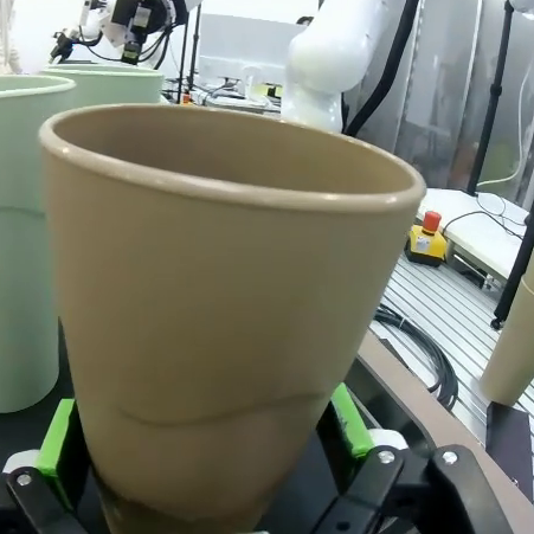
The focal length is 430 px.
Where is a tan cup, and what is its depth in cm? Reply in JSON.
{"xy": [214, 310], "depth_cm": 6.2}
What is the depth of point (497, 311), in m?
0.474
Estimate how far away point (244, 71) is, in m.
2.123
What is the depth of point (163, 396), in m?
0.073
